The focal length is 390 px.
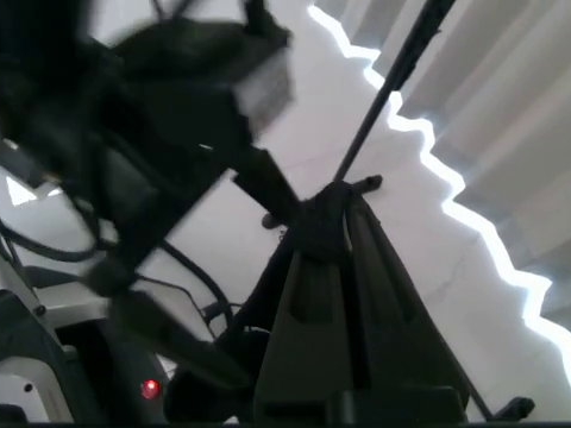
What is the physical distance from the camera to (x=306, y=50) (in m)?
1.42

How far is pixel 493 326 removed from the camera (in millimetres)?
1040

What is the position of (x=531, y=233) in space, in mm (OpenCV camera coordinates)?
(690, 55, 1040)

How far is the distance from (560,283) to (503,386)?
1.087 feet

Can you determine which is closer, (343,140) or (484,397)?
(484,397)

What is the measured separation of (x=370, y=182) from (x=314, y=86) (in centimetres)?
42.4

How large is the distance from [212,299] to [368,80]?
95.4 cm

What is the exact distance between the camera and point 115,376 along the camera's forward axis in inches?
24.17

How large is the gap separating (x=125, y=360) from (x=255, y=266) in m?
0.44

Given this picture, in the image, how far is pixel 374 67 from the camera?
4.504 ft

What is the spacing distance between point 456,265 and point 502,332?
0.22 m

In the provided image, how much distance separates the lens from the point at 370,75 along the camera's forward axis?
138.4cm

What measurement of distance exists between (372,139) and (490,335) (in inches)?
27.36

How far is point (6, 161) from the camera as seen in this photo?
37.59 inches

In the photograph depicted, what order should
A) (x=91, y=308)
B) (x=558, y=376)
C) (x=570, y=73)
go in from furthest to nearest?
(x=558, y=376), (x=570, y=73), (x=91, y=308)

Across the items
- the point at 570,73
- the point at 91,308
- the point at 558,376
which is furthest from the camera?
the point at 558,376

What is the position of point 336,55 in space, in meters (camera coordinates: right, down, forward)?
(0.191, -0.595, 1.428)

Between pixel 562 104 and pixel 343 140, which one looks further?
pixel 343 140

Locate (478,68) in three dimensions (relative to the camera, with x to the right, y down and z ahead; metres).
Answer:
(0.551, -0.415, 1.061)

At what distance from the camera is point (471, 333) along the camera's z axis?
1.02 m

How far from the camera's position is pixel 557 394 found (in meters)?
0.97

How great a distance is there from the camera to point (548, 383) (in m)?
0.98

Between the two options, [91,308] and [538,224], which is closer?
[91,308]
